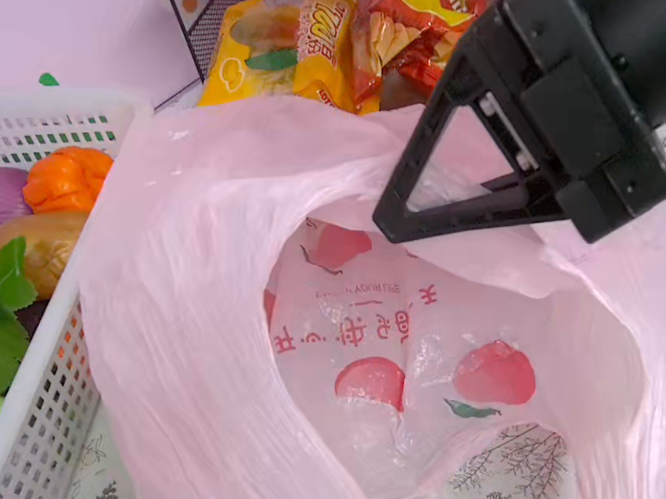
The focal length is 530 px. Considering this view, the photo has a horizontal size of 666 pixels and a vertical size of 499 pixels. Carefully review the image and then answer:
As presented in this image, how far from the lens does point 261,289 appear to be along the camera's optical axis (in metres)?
0.19

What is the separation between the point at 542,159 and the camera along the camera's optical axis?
0.15 meters

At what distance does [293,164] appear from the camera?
0.688 ft

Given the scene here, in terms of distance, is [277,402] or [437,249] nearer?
[277,402]

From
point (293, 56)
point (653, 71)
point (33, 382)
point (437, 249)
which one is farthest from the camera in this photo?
point (293, 56)

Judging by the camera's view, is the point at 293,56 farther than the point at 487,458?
Yes

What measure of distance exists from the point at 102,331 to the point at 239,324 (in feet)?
0.17

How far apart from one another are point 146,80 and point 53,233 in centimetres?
28.5

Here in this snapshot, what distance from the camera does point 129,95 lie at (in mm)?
437

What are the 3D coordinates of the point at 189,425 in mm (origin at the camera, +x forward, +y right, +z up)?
(181, -48, -57)

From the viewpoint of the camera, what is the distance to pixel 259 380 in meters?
0.17

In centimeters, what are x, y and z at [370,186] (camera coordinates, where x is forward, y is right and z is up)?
(20.2, 1.5, 2.1)

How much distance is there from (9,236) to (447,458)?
1.051 ft

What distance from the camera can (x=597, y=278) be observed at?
175 millimetres

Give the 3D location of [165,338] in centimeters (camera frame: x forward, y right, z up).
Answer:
(19.0, -5.8, -3.0)

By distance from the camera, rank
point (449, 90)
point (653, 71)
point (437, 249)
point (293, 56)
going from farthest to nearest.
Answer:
point (293, 56), point (437, 249), point (449, 90), point (653, 71)

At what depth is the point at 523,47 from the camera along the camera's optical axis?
13.9 cm

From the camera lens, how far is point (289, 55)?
47.3cm

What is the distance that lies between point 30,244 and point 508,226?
33.3 cm

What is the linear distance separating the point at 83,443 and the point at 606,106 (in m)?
0.39

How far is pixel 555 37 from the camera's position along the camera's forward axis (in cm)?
12.9

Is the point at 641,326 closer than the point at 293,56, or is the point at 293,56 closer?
the point at 641,326

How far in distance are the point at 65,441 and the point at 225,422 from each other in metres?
0.23
